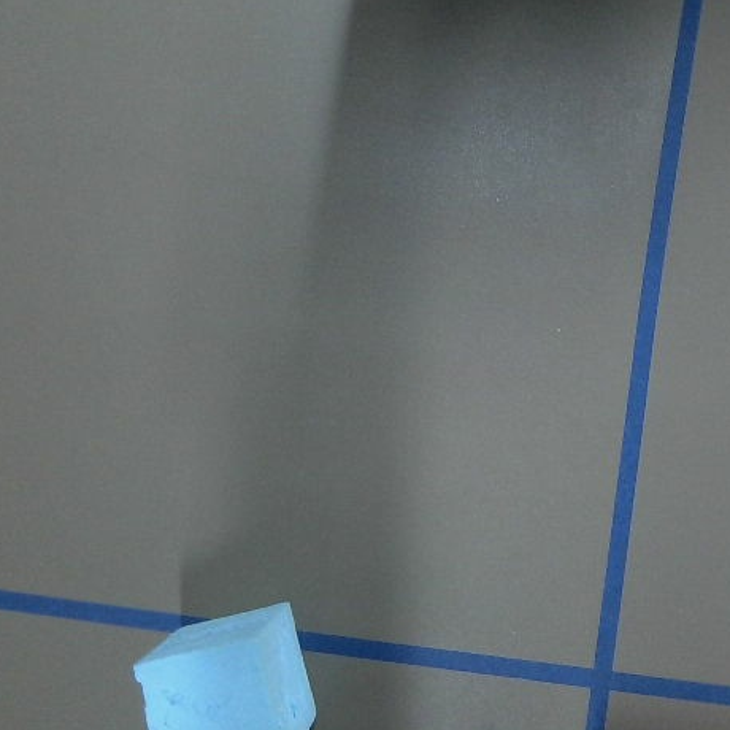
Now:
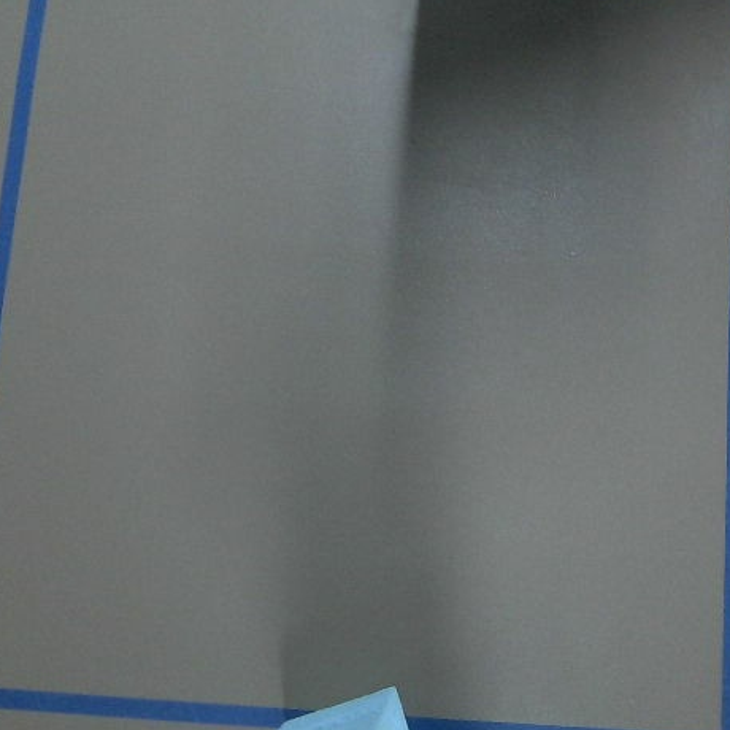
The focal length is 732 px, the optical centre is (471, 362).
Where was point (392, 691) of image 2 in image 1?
[286, 605]
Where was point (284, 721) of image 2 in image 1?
[180, 627]
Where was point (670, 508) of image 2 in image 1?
[568, 453]
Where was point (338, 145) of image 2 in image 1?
[274, 70]
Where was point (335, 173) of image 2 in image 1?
[269, 99]
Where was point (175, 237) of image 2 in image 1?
[104, 150]
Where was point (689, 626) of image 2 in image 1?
[575, 565]
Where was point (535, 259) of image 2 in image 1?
[460, 202]
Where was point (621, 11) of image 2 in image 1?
out of view
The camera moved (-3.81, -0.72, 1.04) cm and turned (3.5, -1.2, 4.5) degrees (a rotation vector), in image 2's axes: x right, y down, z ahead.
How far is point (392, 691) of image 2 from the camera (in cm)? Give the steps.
Same point in image 1: (286, 605)
Lens distortion: small
Without the rotation = (286, 605) rotated by (-3.5, 1.2, -4.5) degrees = (320, 668)
Parallax in x = 320 - 392 = -72 px
Pixels from centre = 320 - 471 = -151 px
Depth = (focal length * move right - pixels from centre * move ahead) / parallax = (732 * (-3.81) - (-151) * 1.04) / (-72) = (-2788.92 - (-157.04)) / (-72) = -2631.88 / (-72) = 36.6 cm
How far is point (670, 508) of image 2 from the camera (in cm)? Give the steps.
Same point in image 1: (568, 453)
Lens distortion: small
Without the rotation = (568, 453) rotated by (-3.5, 1.2, -4.5) degrees = (593, 490)
Parallax in x = 593 - 670 = -77 px
Pixels from centre = 593 - 471 = 122 px
Depth = (focal length * move right - pixels from centre * move ahead) / parallax = (732 * (-3.81) - 122 * 1.04) / (-77) = (-2788.92 - 126.88) / (-77) = -2915.8 / (-77) = 37.9 cm
